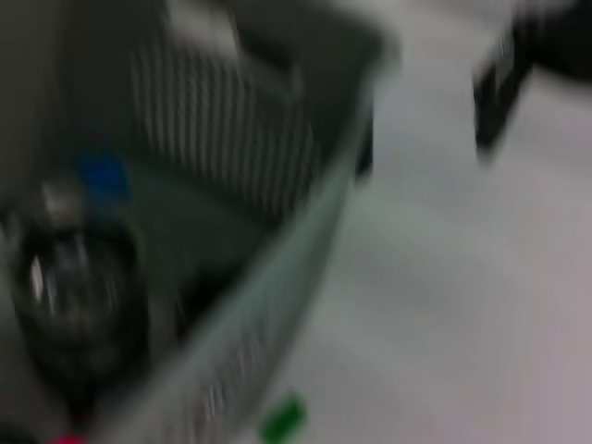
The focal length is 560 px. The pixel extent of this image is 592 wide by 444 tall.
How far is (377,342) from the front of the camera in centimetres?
40.5

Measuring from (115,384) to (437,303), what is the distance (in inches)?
9.45

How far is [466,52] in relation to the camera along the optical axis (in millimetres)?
721

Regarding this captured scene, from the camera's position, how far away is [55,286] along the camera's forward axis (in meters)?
0.330

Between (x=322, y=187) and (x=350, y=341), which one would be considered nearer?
(x=322, y=187)

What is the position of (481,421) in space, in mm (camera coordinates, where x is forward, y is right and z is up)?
(374, 126, -129)

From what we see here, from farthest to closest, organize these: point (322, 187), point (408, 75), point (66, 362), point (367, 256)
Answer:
point (408, 75) → point (367, 256) → point (66, 362) → point (322, 187)

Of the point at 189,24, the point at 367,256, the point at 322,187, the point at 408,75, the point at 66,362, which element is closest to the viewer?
the point at 322,187

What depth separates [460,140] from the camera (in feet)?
1.935

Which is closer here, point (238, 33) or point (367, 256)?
point (238, 33)

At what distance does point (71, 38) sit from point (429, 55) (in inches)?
17.45

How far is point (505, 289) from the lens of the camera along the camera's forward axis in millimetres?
456

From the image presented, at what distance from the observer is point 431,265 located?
46.4 centimetres

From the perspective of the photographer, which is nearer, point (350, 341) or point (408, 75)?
point (350, 341)

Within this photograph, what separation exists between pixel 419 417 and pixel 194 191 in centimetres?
25.1

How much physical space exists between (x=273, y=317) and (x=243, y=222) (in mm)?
164

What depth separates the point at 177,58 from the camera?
42.1 cm

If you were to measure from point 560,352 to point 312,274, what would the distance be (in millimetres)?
201

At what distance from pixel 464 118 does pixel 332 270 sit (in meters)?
0.278

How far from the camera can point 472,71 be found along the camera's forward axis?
689 mm

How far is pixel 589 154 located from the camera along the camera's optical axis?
0.603 m

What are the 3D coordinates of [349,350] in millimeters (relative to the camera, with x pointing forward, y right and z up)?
(398, 42, -88)

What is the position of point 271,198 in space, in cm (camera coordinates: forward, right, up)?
(45.3, -1.5, 2.2)
